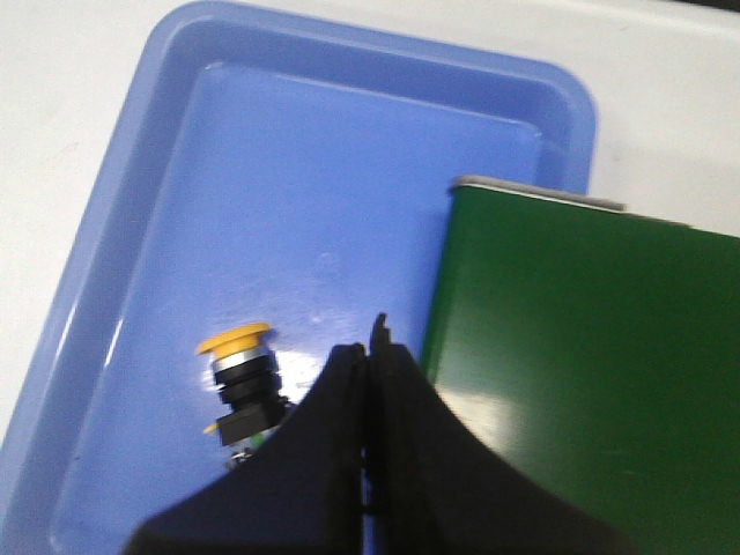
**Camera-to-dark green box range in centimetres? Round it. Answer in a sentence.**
Its depth is about 25cm.

